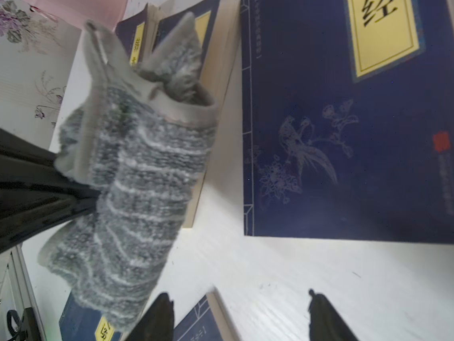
Q1. How far back from the lens is the book @ [347, 125]?
A1. 143 millimetres.

Q2. Lateral offset, tool tip to the book @ [347, 125]?
A2. Right by 61 millimetres.

Q3. Vertical misalignment, gripper frame, to the book @ [347, 125]: how much and which way?
A3. Up by 38 millimetres.

